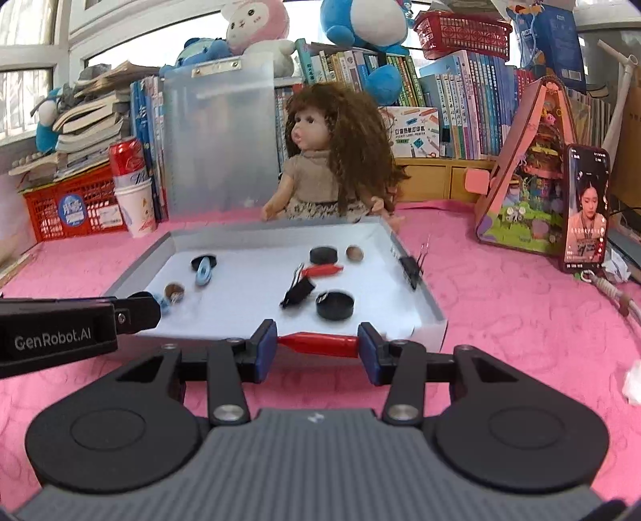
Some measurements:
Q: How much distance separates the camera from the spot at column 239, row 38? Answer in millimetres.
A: I'd estimate 501 mm.
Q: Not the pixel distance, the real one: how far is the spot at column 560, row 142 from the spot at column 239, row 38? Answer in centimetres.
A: Roughly 62.4 cm in a straight line.
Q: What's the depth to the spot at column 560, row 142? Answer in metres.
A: 0.274 m.
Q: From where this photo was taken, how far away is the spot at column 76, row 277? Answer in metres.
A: Maybe 0.351 m.
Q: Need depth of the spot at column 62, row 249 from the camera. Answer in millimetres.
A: The spot at column 62, row 249 sits about 464 mm away.
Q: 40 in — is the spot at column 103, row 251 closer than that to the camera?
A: Yes
